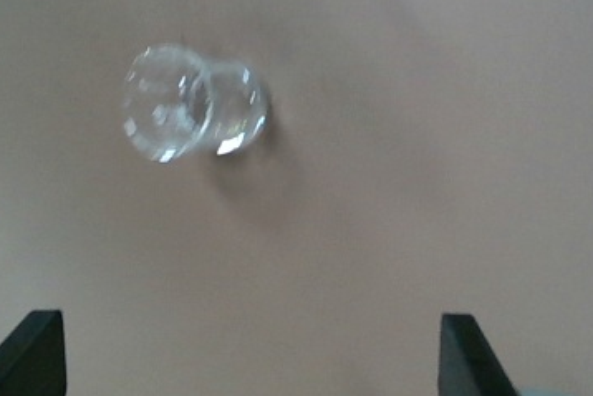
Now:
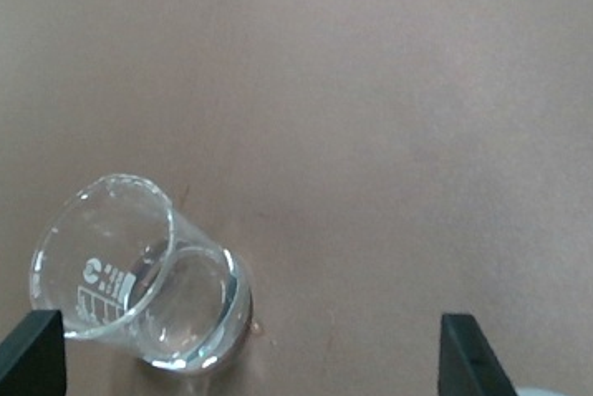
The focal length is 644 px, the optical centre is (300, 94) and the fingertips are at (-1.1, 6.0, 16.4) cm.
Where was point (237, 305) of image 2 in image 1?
[257, 92]
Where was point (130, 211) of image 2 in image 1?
[164, 70]
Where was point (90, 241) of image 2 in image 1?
[150, 98]
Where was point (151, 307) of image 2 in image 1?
[211, 120]
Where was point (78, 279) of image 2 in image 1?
[154, 125]
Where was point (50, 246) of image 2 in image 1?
[132, 114]
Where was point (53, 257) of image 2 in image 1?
[137, 119]
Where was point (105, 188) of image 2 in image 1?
[139, 64]
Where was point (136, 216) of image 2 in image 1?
[169, 71]
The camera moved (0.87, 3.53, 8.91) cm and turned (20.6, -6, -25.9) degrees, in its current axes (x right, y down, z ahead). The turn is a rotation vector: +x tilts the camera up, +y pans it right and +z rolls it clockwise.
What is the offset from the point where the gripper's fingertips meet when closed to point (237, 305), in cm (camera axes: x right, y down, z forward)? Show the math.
Same point in image 1: (257, 92)
Lens distortion: small
Without the rotation = (257, 92) rotated by (-20.6, 6, 25.9) degrees = (274, 321)
Parallax in x = 274 - 237 = 37 px
Pixels from centre = 274 - 300 = -26 px
Depth = (focal length * move right - pixels from centre * move ahead) / parallax = (644 * 0.87 - (-26) * 8.91) / 37 = (560.28 - (-231.66)) / 37 = 791.94 / 37 = 21.4 cm
Right of the camera = (x - centre x) * depth / focal length = (237 - 300) * 21.4 / 644 = -2.1 cm
Down from the camera = (y - centre y) * depth / focal length = (305 - 94) * 21.4 / 644 = 7.0 cm
From the fingertips = (right, down, depth) - fingertips = (-2.1, 7.0, 21.4) - (-1.1, 6.0, 16.4) = (-1.0, 1.0, 5.0) cm
Between the fingers? no
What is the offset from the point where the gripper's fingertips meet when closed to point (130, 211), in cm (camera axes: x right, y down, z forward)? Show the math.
Same point in image 1: (164, 70)
Lens distortion: small
Without the rotation = (164, 70) rotated by (-20.6, 6, 25.9) degrees = (200, 255)
Parallax in x = 200 - 130 = 70 px
Pixels from centre = 200 - 300 = -100 px
Depth = (focal length * move right - pixels from centre * move ahead) / parallax = (644 * 0.87 - (-100) * 8.91) / 70 = (560.28 - (-891)) / 70 = 1451.28 / 70 = 20.7 cm
Right of the camera = (x - centre x) * depth / focal length = (130 - 300) * 20.7 / 644 = -5.5 cm
Down from the camera = (y - centre y) * depth / focal length = (211 - 94) * 20.7 / 644 = 3.8 cm
From the fingertips = (right, down, depth) - fingertips = (-5.5, 3.8, 20.7) - (-1.1, 6.0, 16.4) = (-4.4, -2.2, 4.3) cm
Between the fingers? no
